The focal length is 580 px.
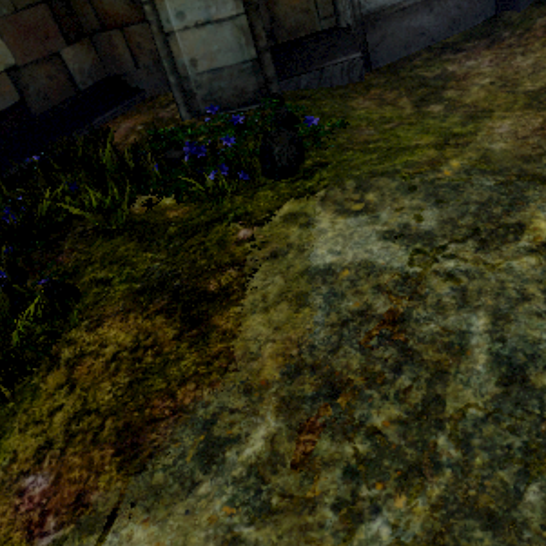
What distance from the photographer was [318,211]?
13.1ft

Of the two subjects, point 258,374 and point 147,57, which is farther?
point 147,57

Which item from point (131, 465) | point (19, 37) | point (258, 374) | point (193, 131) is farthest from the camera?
point (19, 37)

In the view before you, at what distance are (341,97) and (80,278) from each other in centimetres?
304

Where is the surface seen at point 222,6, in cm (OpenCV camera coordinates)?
(-42, -229, 511)

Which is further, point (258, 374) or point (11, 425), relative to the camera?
point (11, 425)

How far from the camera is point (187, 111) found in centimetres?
563

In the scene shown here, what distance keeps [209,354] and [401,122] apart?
2.79 meters

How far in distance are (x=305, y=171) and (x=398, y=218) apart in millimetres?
986

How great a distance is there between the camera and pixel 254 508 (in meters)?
2.48

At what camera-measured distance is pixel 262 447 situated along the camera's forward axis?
270 cm

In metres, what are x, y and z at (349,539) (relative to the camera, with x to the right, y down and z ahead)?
(0.31, 1.07, 2.27)

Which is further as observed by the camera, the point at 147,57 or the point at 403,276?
the point at 147,57

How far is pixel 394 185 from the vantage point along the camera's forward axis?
13.1 ft

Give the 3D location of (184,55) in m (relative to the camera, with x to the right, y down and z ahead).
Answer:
(-0.79, -1.96, 5.37)

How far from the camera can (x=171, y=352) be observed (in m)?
3.34

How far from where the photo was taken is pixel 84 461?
2.93m

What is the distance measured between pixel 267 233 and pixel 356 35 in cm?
312

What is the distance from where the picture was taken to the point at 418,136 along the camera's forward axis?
15.1 feet

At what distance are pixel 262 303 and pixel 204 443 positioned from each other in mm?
941

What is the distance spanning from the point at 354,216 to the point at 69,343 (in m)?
1.99

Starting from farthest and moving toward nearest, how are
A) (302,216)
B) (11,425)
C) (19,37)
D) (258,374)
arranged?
(19,37) → (302,216) → (11,425) → (258,374)

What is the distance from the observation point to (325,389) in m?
2.85
